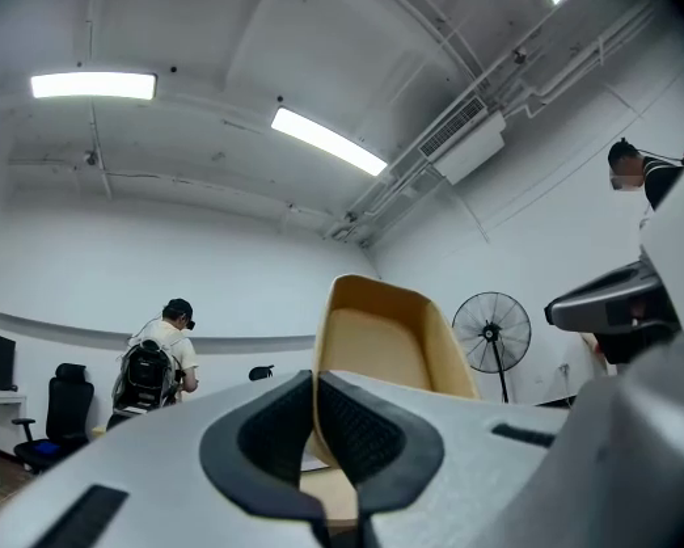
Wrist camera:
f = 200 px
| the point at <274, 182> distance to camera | 232 centimetres |
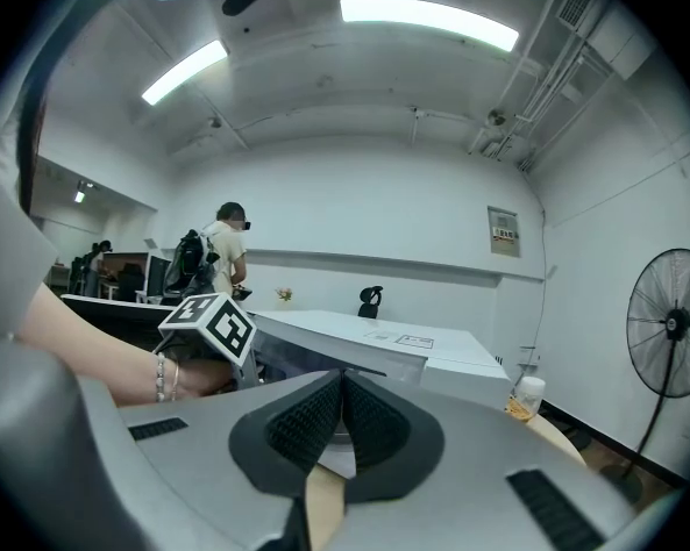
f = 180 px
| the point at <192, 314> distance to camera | 16 centimetres |
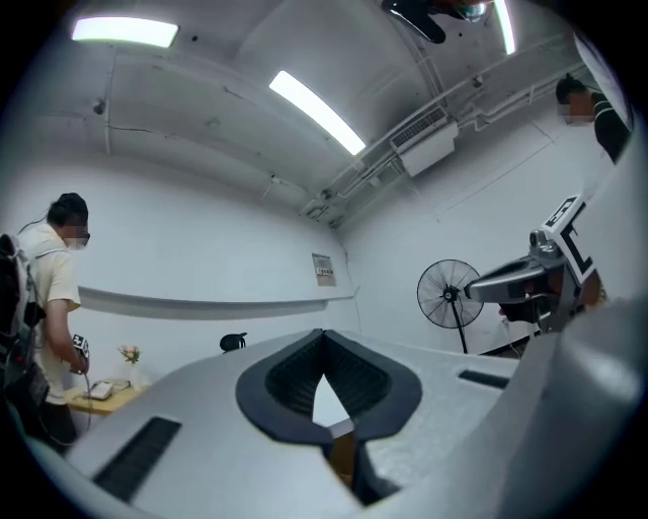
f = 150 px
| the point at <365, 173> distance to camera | 230 centimetres |
